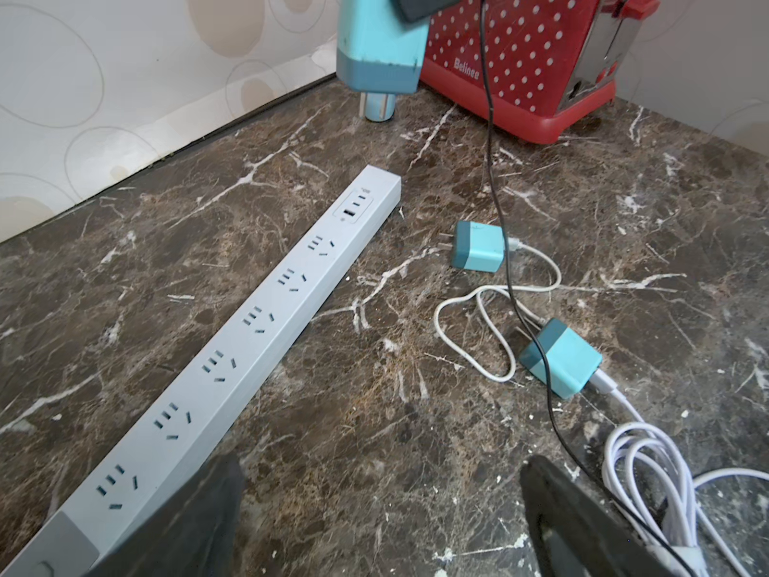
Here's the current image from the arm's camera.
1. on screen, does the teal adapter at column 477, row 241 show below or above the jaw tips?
The teal adapter at column 477, row 241 appears above the jaw tips in the photo.
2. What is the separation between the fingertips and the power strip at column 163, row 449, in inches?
Estimated at 7.3 in.
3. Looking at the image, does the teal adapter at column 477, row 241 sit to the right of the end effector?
yes
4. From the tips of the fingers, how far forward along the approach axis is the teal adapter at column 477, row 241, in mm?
Estimated 229 mm.
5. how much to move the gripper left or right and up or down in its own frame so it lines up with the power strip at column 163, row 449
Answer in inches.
Move the gripper 5.5 in left and 3.7 in down.
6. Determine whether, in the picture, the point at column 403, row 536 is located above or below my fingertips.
The point at column 403, row 536 appears below the fingertips in the picture.
